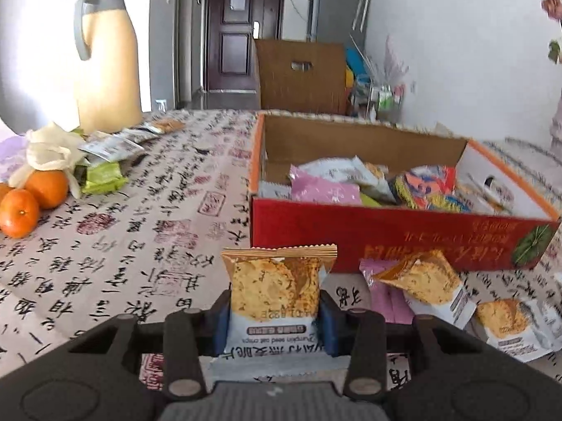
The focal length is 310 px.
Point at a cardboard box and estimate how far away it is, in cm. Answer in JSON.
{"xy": [300, 76], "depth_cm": 112.7}
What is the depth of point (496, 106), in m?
1.02
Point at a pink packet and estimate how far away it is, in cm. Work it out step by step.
Location: (309, 188)
Edges: (291, 182), (361, 202)
Span in the image = sqrt((361 - 291)**2 + (202 - 182)**2) = 73 px
Real span ~ 6.7 cm
Distance from the camera = focal length * real span / span in the image = 310 * 6.7 / 73 = 28.5 cm
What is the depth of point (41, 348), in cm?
16.1
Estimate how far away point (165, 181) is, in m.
0.37
